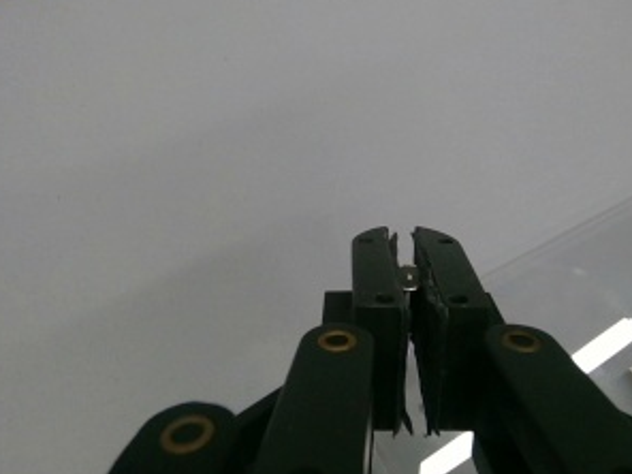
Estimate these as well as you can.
What's the depth to the point at (227, 270)? Answer in mm. Tell me briefly.
162 millimetres or so.

How far apart are the point at (154, 240) and the point at (227, 270) in real space, point to point? Answer in mm. Tell me briefly.
roughly 29 millimetres

From this vantage point, how far off is the point at (598, 129)? Answer in mm. Tell me briefly.
The depth is 188 millimetres.

please estimate depth for the point at (220, 39)
Answer in mm. Tell me briefly.
Roughly 218 millimetres from the viewpoint.

Looking at this photo, what's the depth of the point at (199, 52)? Answer in mm. Tell me briefly.
That's 214 millimetres.

